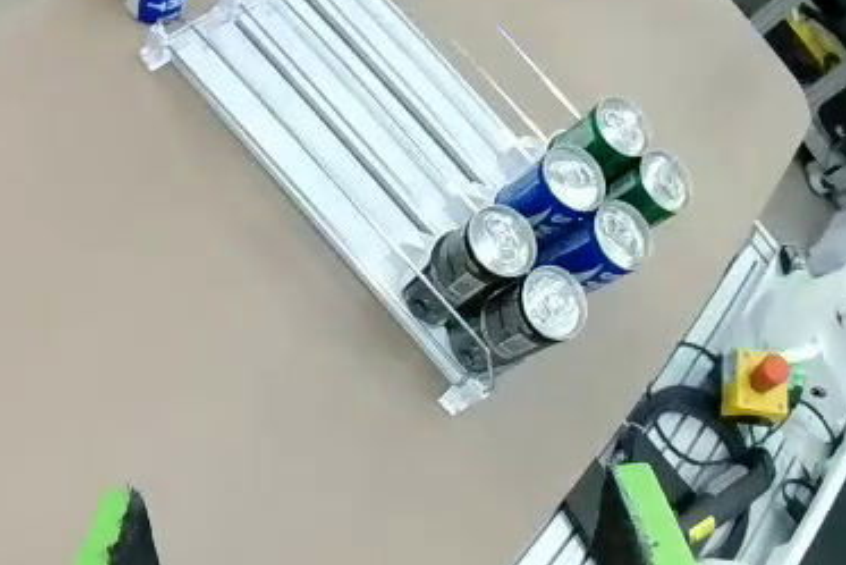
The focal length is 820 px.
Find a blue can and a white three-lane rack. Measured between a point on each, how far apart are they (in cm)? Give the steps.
Blue can: pixel (559, 189), depth ≈ 54.8 cm
White three-lane rack: pixel (373, 132), depth ≈ 67.8 cm
Difference across the image ≈ 13.3 cm
Depth difference = 67.8 - 54.8 = 13.0 cm
Distance = √(difference across the image² + depth difference²) = √(13.3² + 13.0²) = 18.6 cm
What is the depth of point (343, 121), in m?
0.673
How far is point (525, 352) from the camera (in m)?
0.564
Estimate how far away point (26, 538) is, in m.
0.498
